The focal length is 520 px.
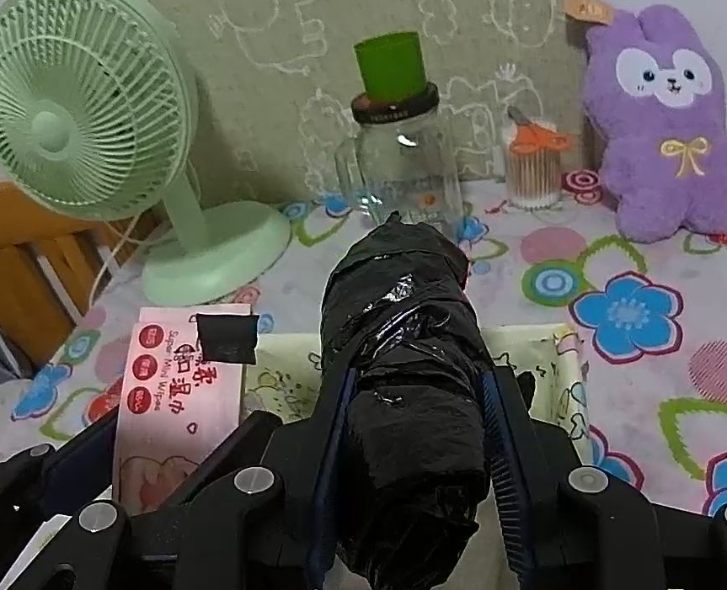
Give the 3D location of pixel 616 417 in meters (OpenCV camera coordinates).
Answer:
(0.146, 0.075, 0.274)

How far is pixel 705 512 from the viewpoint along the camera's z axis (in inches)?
8.20

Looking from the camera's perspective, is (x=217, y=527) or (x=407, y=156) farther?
(x=407, y=156)

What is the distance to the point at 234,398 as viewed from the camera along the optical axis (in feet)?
0.473

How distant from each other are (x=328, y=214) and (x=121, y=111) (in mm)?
271

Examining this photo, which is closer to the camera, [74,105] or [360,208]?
[74,105]

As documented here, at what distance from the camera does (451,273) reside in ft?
0.466

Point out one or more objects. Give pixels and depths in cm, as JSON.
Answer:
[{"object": "black bag roll", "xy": [402, 399], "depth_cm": 10.3}]

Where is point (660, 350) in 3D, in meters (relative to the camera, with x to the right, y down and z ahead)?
(0.193, 0.040, 0.300)

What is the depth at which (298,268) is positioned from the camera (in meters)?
0.487

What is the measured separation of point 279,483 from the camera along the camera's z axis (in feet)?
0.264

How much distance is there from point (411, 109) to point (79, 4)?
264 millimetres

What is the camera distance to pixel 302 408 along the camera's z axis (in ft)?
0.899

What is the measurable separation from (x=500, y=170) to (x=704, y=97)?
23.6cm

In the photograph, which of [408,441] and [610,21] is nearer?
[408,441]

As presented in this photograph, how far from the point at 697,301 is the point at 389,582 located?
0.328m

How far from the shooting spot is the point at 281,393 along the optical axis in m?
0.272

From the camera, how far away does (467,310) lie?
13.4 cm
